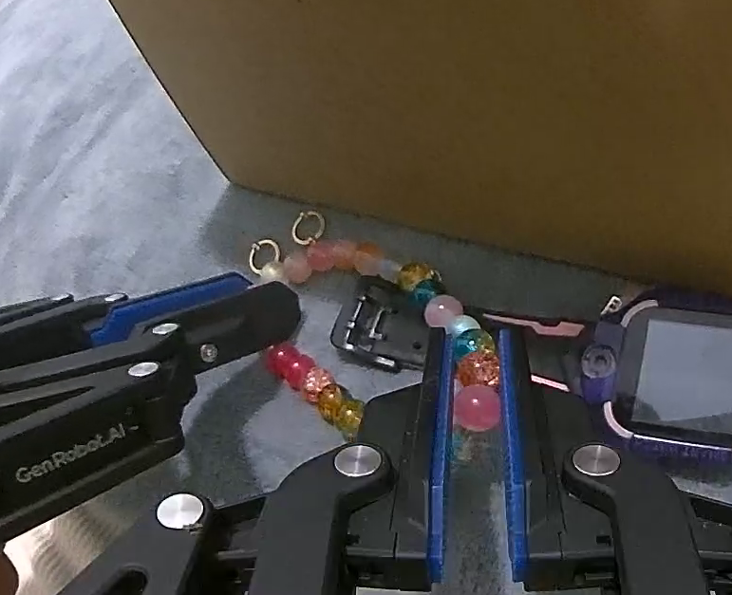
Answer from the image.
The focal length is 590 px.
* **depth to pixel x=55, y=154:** 25 cm.
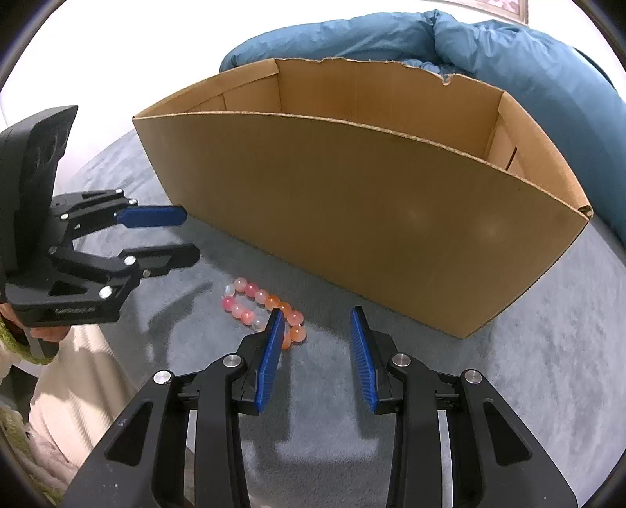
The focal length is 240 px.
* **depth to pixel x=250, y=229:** 15 cm.
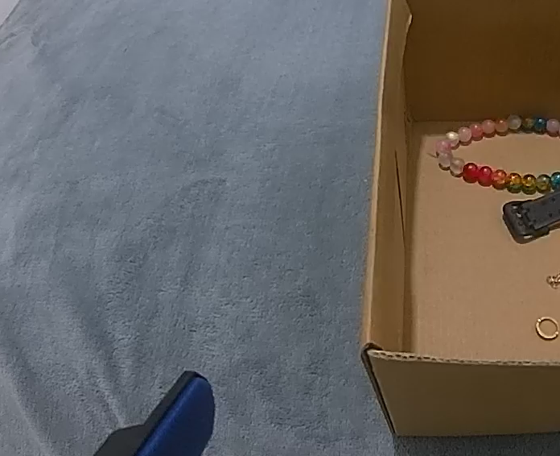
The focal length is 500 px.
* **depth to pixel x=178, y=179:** 34 cm.
